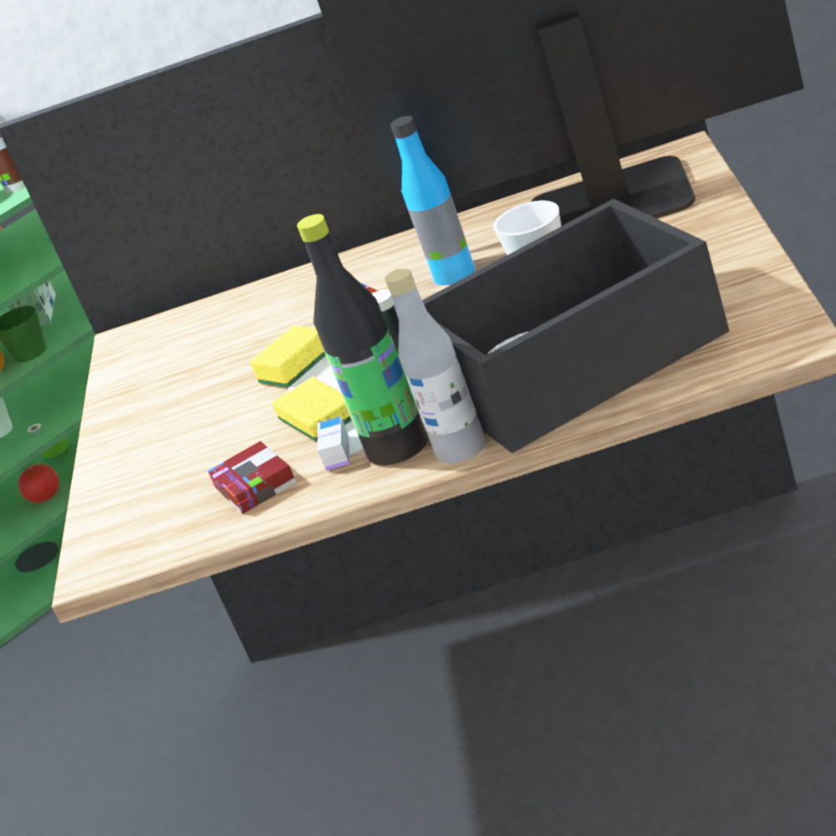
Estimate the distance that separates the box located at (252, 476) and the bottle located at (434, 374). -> It comes to 1 foot.
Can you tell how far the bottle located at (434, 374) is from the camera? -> It's roughly 6 feet from the lens.
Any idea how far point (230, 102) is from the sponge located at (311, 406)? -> They're about 2 feet apart.
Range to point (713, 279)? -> It's 6 feet away.
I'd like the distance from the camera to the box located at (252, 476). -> 7 feet, roughly.
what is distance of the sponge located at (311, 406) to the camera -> Roughly 7 feet.
